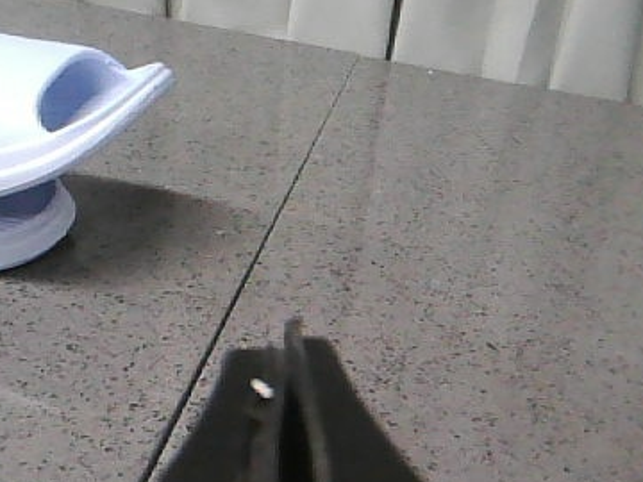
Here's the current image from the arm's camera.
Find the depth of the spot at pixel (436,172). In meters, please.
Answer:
0.576 m.
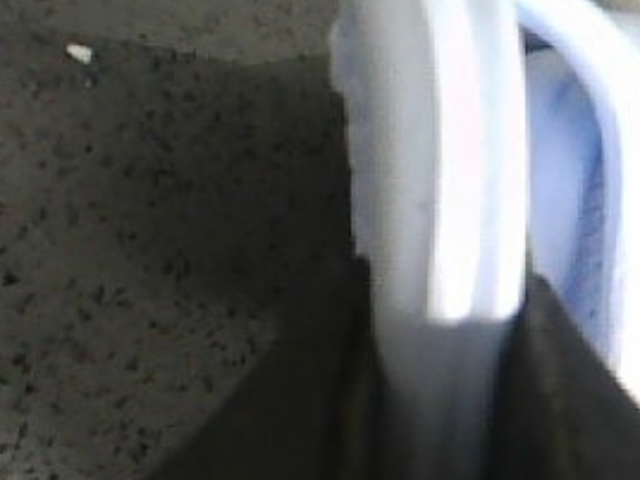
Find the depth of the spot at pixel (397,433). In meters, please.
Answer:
0.112 m.
